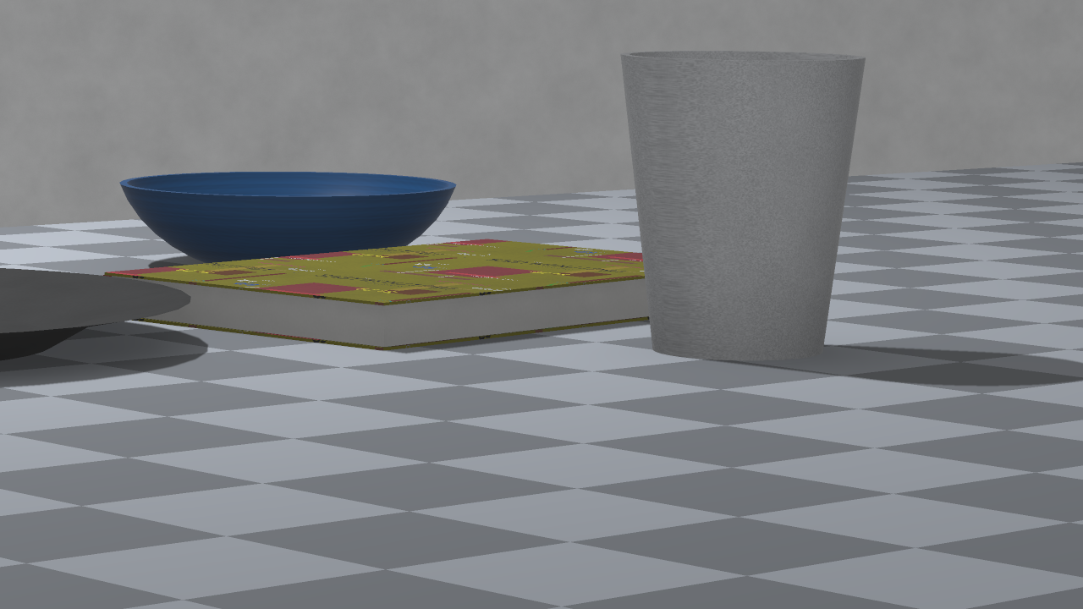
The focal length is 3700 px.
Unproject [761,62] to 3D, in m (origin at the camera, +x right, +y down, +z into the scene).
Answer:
(0.072, -0.079, 1.203)

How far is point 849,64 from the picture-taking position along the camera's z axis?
122.1 centimetres

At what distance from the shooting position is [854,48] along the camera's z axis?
14.311 ft

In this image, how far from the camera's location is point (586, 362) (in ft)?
3.989

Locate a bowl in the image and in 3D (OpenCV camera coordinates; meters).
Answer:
(285, 217), at (-0.101, -0.034, 1.464)

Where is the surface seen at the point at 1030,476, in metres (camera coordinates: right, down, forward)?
(0.129, 0.046, 0.980)

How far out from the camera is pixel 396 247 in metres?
1.441

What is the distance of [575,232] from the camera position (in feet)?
5.597

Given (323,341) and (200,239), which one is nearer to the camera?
(323,341)

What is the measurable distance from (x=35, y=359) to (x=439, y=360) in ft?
0.432

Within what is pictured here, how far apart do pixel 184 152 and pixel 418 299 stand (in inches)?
113.54

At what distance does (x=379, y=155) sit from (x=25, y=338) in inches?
118.13

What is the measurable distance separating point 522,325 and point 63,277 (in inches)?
6.60

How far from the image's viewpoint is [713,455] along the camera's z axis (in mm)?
1012

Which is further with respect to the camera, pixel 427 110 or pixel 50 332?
pixel 427 110

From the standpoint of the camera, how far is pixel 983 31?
441.5 centimetres

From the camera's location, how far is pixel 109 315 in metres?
1.236

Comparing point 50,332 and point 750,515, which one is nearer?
point 750,515
